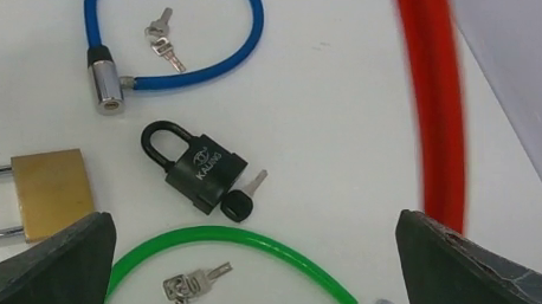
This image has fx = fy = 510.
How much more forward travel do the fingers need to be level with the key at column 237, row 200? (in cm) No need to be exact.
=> Approximately 17 centimetres.
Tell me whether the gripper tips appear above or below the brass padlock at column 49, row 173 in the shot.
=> Below.
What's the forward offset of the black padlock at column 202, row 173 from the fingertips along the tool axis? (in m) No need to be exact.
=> Approximately 0.18 metres.
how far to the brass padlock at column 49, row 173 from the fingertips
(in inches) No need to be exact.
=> Approximately 11 inches.
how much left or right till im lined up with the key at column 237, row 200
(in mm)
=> 19 millimetres left.
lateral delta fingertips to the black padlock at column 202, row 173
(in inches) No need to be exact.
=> 2 inches left.
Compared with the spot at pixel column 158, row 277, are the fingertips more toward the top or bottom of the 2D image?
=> Top.
